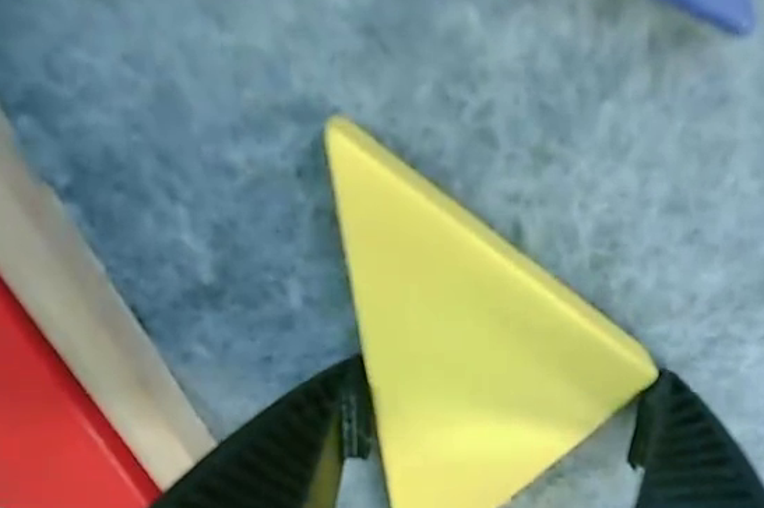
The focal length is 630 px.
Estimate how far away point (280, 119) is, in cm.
9.5
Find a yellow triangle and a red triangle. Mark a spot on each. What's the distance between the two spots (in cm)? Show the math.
Yellow triangle: at (497, 370), depth ≈ 10.8 cm
Red triangle: at (38, 454), depth ≈ 11.5 cm
Gap in the image plane ≈ 8.4 cm
Depth gap = 11.5 - 10.8 = 0.7 cm
Straight-line distance = sqrt(gap in the image plane^2 + depth gap^2) = sqrt(8.4^2 + 0.7^2) = 8.4 cm
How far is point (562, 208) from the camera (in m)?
0.101
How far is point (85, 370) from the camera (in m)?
0.108
